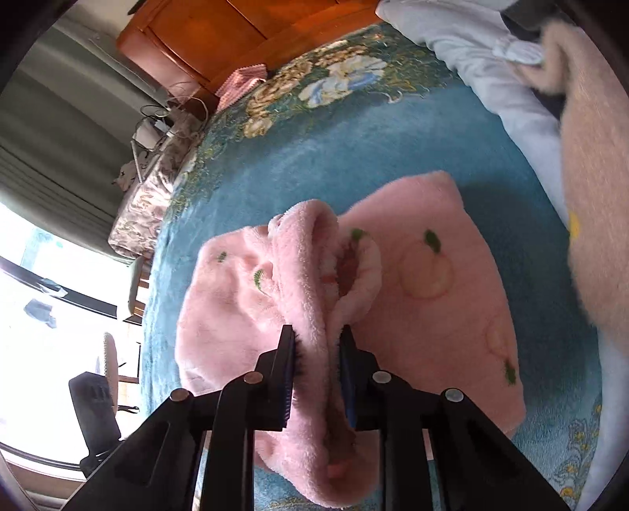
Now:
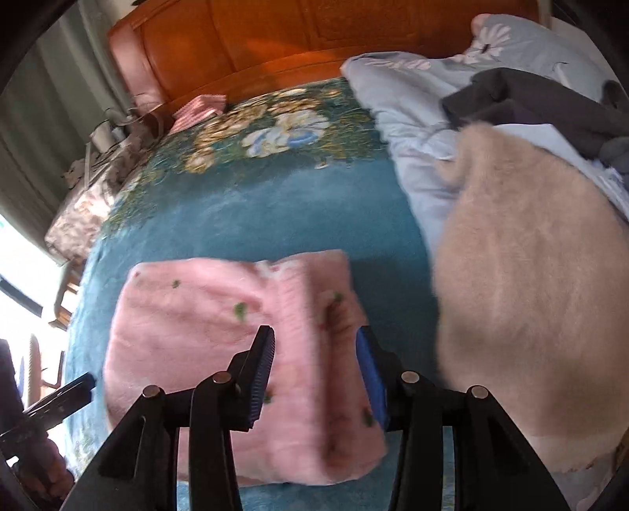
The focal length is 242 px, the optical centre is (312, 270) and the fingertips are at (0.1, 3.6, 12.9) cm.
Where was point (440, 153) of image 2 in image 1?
[526, 58]
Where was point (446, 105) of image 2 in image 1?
[508, 16]
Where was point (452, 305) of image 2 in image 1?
[593, 213]
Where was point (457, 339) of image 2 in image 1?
[602, 256]
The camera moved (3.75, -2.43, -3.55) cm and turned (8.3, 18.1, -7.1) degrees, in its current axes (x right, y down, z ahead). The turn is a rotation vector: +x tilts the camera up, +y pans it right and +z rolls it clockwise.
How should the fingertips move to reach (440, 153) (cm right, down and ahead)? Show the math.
Same point in image 1: (526, 58)
Lens distortion: too large to triangulate
Depth by eye ≈ 17.3 cm
Right of the camera ≈ 11.2 cm
Down from the camera ≈ -10.3 cm
Offset = (right, down, depth) - fingertips = (11.2, -10.3, 17.3) - (0.1, 3.6, 12.9) = (11.1, -13.9, 4.4) cm
Between the fingers? no
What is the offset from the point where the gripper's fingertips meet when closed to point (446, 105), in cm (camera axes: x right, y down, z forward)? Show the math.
Same point in image 1: (508, 16)
Lens distortion: too large to triangulate
Depth by eye ≈ 17.9 cm
Right of the camera ≈ 14.0 cm
Down from the camera ≈ -17.1 cm
Offset = (right, down, depth) - fingertips = (14.0, -17.1, 17.9) - (0.1, 3.6, 12.9) = (13.9, -20.7, 5.0) cm
Between the fingers? no
